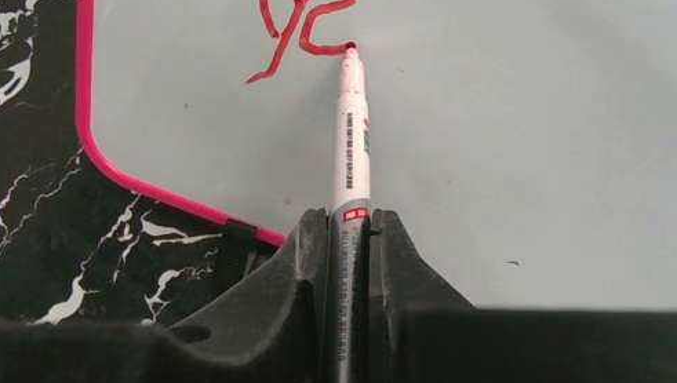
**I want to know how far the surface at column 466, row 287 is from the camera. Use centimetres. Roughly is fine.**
About 24 centimetres

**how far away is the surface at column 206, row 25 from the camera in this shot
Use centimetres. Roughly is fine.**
About 21 centimetres

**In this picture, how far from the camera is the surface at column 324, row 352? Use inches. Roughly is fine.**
About 4 inches

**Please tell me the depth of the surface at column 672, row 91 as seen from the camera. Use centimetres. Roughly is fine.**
About 18 centimetres

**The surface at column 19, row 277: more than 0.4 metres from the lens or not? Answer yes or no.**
No

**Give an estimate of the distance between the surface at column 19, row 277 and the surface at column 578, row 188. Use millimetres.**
About 238 millimetres

